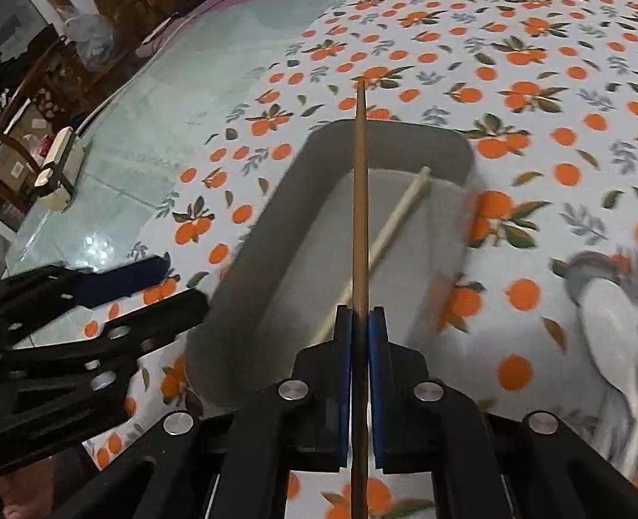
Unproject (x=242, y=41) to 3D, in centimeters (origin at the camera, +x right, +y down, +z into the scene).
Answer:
(-14.7, -38.2, 56.3)

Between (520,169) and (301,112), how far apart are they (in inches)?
9.20

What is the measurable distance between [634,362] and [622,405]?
28mm

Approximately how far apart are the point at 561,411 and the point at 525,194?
149mm

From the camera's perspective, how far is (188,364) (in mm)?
208

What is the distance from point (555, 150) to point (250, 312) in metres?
0.258

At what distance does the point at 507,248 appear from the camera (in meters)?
0.216

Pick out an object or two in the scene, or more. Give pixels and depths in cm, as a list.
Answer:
- brown chopstick (360, 243): 12.8 cm

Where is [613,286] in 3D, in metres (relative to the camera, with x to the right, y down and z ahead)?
(0.153, 0.018, 0.147)

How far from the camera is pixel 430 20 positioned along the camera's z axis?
378mm

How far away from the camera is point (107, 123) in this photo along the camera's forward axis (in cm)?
64.7

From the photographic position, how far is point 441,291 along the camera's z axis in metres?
0.205

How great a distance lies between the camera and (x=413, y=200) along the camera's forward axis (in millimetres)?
258

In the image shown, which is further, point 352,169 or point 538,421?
point 352,169

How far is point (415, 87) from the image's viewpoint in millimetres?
323

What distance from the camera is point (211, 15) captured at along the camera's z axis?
2.471ft

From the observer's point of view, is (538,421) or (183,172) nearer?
(538,421)

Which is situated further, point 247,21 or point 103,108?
point 103,108
